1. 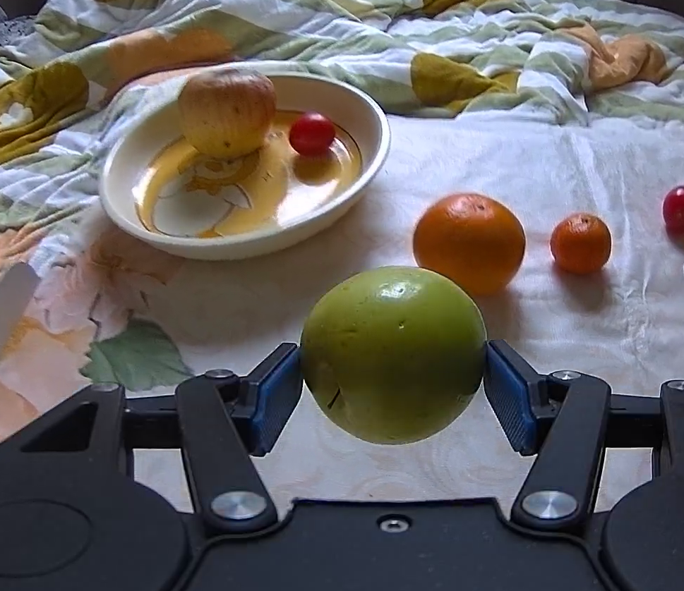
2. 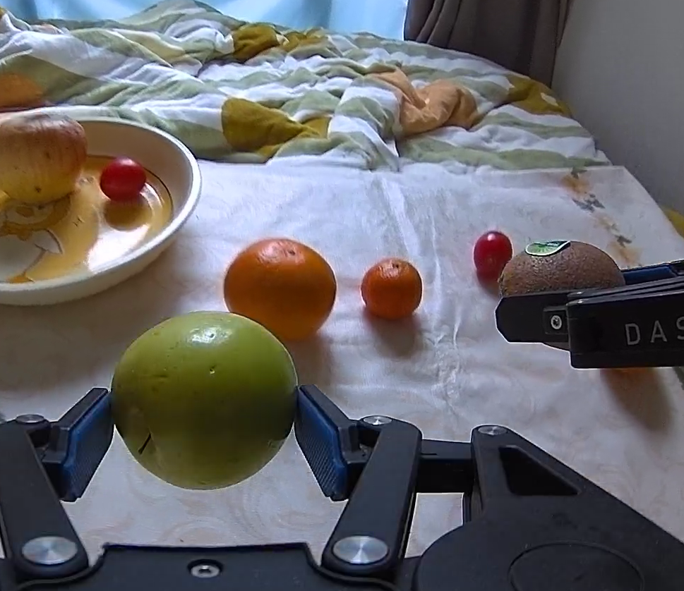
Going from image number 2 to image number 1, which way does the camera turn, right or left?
Left.

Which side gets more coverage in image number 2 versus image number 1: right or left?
Right.

